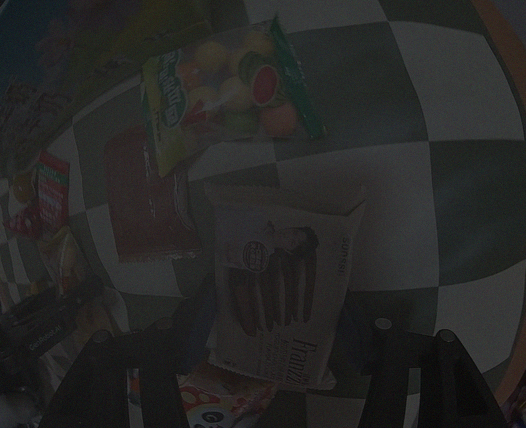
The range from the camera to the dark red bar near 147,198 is 119 millimeters.
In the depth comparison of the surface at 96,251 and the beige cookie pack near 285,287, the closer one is the beige cookie pack near 285,287.
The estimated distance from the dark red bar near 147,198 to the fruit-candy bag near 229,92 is 72 millimeters.
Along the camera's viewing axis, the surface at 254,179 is 105 millimeters out.
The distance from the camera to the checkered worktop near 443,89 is 74 millimeters.
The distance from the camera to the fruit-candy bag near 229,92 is 90 millimeters.
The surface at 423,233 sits 83 millimeters from the camera.
